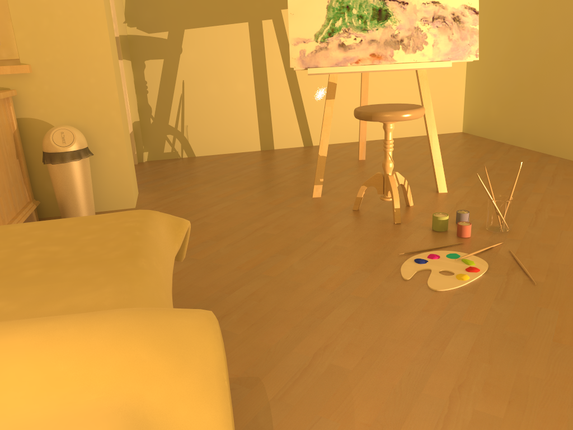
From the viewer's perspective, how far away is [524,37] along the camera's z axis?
3.84m

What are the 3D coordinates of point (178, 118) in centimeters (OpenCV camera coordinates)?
(-92, -81, 421)

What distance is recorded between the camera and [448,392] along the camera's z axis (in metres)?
1.26

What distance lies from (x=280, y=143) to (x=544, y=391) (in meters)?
3.46

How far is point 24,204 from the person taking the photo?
2641mm

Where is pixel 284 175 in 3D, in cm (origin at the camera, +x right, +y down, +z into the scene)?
(-1, -28, 352)

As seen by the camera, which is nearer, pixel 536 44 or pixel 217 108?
pixel 536 44

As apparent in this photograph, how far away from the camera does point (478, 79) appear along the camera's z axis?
4489 mm

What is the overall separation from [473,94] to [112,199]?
3.38 metres

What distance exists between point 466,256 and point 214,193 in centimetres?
168

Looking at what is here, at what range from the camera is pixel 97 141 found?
2.79 metres

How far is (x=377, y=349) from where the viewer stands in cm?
146

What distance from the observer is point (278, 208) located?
9.21 feet

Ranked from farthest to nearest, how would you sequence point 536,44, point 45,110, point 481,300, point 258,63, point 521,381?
1. point 258,63
2. point 536,44
3. point 45,110
4. point 481,300
5. point 521,381

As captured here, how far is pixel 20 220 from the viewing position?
2.44 meters

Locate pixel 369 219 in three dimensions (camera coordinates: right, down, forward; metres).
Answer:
(0.43, 0.02, 2.55)

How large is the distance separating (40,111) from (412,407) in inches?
95.6

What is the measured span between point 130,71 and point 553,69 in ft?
10.5

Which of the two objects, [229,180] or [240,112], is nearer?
[229,180]

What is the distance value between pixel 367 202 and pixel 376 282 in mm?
1008

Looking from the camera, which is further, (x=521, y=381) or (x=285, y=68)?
(x=285, y=68)

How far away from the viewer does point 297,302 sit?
5.75 feet

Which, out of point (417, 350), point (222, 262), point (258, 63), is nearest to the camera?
point (417, 350)
